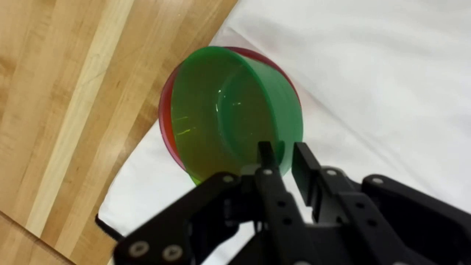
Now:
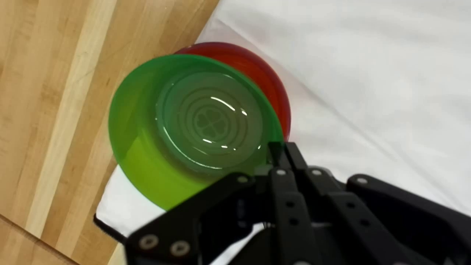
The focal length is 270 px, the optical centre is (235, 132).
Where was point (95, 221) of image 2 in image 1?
[97, 221]
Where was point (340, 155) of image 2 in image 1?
[344, 164]
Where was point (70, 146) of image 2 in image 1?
[76, 145]
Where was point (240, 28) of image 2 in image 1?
[250, 36]
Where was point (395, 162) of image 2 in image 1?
[398, 172]
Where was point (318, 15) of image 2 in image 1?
[327, 27]
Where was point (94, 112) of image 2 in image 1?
[103, 113]
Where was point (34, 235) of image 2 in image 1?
[34, 234]
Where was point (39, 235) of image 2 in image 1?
[39, 235]
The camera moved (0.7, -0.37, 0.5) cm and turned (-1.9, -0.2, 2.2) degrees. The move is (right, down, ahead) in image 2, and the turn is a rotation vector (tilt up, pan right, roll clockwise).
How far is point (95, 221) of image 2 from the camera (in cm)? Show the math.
Match in image 1: (97, 221)
Lens distortion: small
Corrected for the turn = (97, 221) rotated by (1.9, 0.2, -2.2) degrees = (103, 216)
Shift in x = 103 - 95 = 8 px, too small to triangulate
Depth ≈ 34.1 cm
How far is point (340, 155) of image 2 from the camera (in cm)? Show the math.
Match in image 1: (344, 164)
Lens distortion: small
Corrected for the turn = (344, 164) rotated by (1.9, 0.2, -2.2) degrees = (346, 151)
Shift in x = 346 - 340 = 6 px, too small to triangulate
Depth ≈ 25.3 cm
